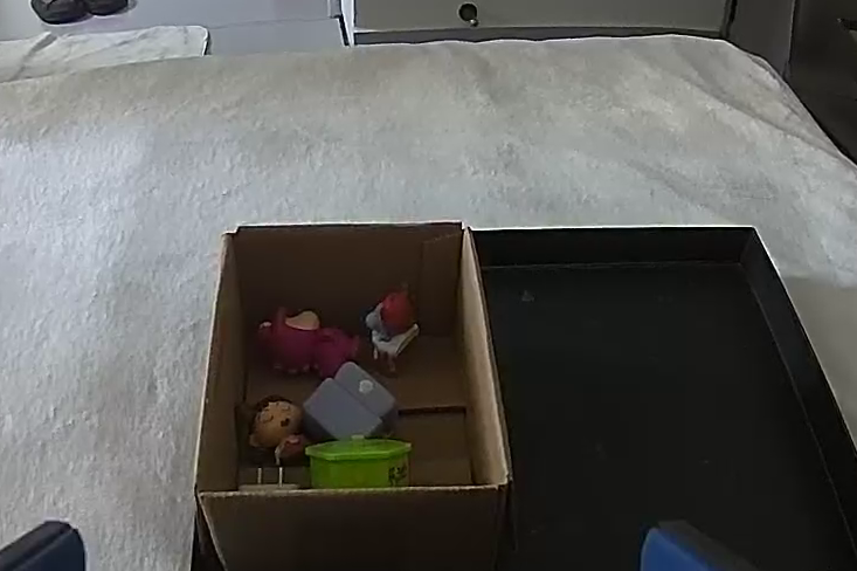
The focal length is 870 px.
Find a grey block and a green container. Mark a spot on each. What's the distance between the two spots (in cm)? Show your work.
Grey block: pixel (352, 405), depth ≈ 50.4 cm
Green container: pixel (358, 465), depth ≈ 44.7 cm
Offset across the image ≈ 2.6 cm
Depth offset = 50.4 - 44.7 = 5.7 cm
Total distance = sqrt(offset across the image^2 + depth offset^2) = sqrt(2.6^2 + 5.7^2) = 6.3 cm
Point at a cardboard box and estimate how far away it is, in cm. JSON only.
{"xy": [356, 537], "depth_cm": 42.5}
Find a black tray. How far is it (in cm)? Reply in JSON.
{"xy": [658, 430], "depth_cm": 54.3}
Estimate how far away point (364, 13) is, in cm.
187.8
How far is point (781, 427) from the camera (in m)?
0.542
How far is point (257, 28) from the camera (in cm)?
208.0
